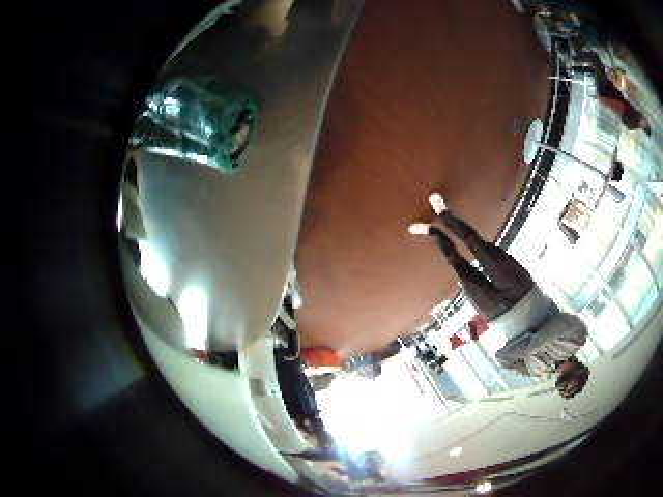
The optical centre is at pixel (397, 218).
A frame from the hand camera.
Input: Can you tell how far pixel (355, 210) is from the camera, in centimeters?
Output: 96
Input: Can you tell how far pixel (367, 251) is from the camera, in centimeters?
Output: 122
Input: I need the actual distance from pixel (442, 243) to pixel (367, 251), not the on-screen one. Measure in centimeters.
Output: 59
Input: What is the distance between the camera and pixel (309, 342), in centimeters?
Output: 177
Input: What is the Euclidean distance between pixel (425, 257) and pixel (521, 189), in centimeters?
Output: 186
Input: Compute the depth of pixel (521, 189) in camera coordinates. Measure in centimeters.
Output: 200
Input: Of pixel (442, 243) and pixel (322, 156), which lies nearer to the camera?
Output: pixel (322, 156)
